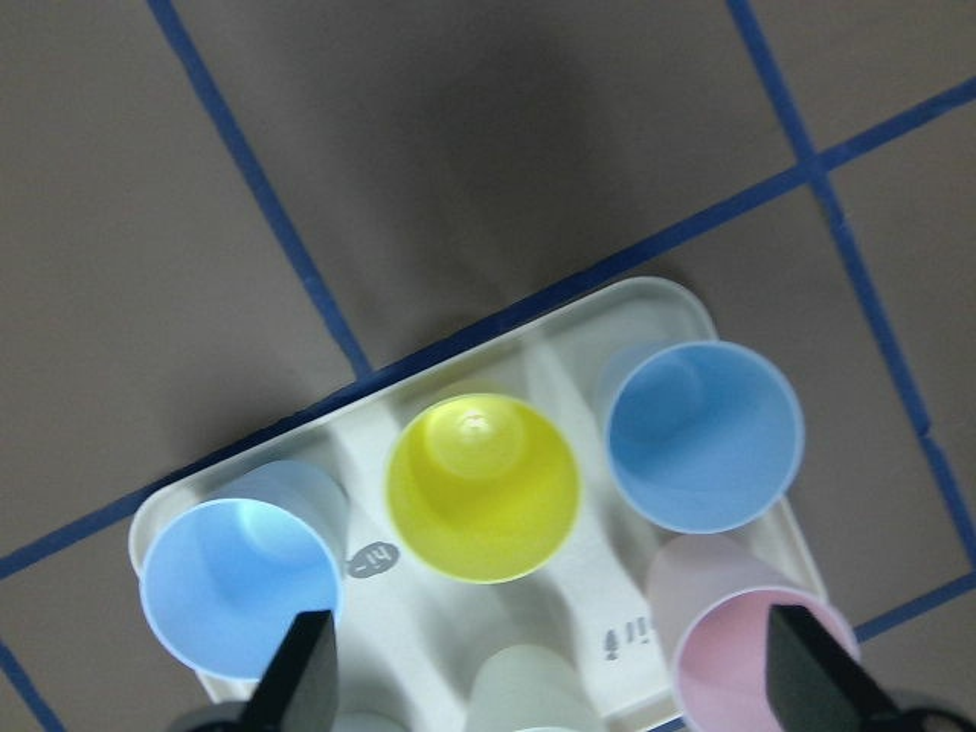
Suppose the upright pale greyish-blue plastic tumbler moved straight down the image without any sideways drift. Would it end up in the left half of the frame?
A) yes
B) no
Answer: B
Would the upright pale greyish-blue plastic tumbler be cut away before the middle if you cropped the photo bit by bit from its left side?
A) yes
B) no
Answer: B
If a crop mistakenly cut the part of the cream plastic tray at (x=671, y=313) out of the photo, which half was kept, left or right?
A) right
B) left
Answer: B
